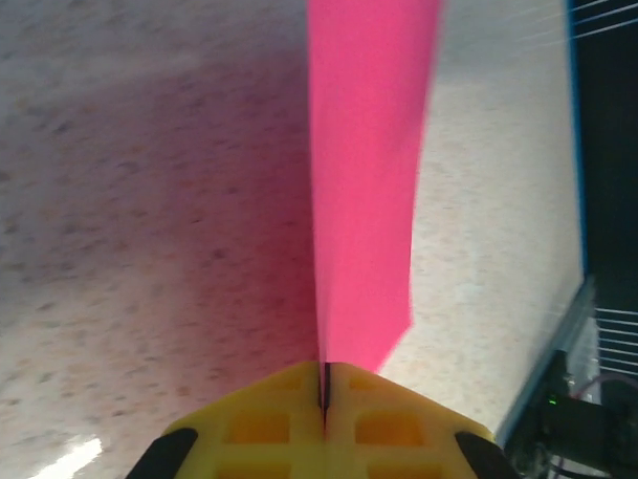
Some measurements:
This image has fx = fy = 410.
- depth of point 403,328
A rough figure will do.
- 26 centimeters
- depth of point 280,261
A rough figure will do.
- 18 centimeters
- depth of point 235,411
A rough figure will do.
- 7 centimeters
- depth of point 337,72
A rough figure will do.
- 19 centimeters
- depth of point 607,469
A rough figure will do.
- 38 centimeters
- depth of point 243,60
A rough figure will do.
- 17 centimeters
